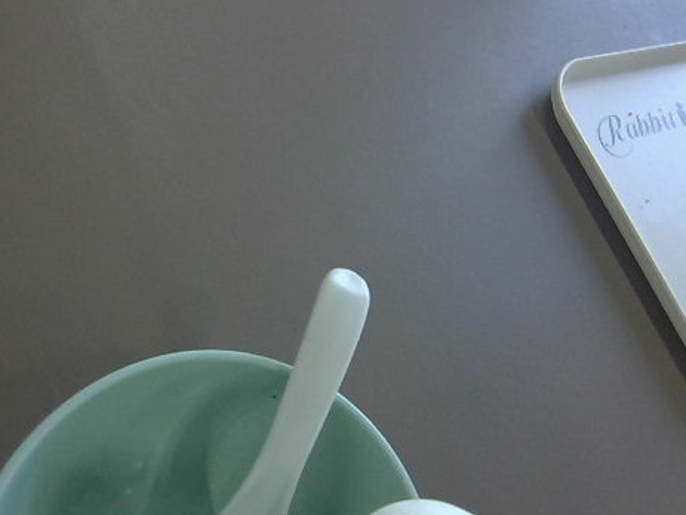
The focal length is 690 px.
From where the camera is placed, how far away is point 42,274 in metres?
0.257

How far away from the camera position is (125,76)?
30.8 cm

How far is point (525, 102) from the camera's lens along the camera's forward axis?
40.9cm

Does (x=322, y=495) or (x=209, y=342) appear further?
(x=209, y=342)

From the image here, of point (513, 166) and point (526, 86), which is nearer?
point (513, 166)

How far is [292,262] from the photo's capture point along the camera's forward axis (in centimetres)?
30.3

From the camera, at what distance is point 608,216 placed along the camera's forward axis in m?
0.394

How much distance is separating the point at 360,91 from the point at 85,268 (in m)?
0.173

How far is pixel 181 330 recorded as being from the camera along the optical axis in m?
0.271

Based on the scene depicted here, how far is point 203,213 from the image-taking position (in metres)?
0.295

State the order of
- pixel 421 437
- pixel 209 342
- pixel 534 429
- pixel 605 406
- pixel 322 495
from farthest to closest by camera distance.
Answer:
pixel 605 406
pixel 534 429
pixel 421 437
pixel 209 342
pixel 322 495

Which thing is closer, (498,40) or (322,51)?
(322,51)

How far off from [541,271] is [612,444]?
3.48 inches

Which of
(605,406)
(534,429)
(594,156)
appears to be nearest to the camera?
(534,429)

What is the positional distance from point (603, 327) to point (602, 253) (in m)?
0.044

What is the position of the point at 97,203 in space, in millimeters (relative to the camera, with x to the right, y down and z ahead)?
(-101, -22, 278)

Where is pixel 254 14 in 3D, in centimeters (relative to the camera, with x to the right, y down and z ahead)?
(-4.6, -12.7, 35.4)

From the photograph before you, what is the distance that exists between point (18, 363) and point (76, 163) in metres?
0.087

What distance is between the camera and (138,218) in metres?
0.282

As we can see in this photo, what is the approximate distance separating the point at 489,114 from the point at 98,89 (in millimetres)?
212

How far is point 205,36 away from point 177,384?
0.619 feet

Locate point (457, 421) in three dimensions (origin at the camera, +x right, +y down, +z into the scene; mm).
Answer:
(49, 71, 304)

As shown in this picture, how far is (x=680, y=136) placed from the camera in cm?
45.2
